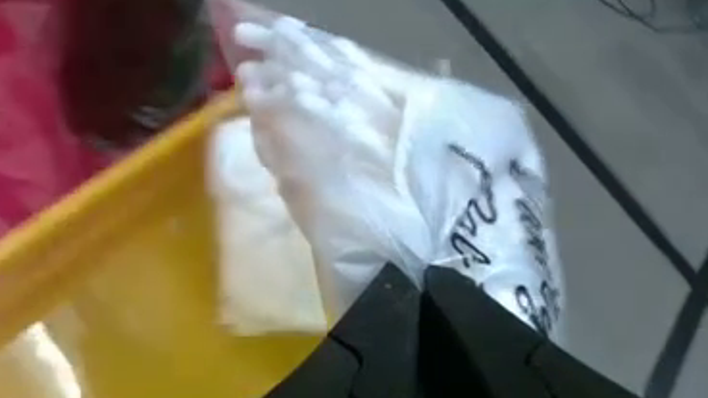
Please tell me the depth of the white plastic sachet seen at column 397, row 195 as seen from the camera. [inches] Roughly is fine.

4

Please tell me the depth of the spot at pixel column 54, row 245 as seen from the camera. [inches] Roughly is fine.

7

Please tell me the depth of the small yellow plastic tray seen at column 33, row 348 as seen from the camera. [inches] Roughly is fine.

8

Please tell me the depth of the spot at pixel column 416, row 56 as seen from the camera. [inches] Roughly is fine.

66

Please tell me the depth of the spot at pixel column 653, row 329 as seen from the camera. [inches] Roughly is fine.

66

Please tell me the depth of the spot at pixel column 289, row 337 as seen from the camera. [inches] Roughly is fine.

10

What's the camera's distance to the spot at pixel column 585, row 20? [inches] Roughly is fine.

85

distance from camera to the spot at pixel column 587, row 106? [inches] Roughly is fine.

77

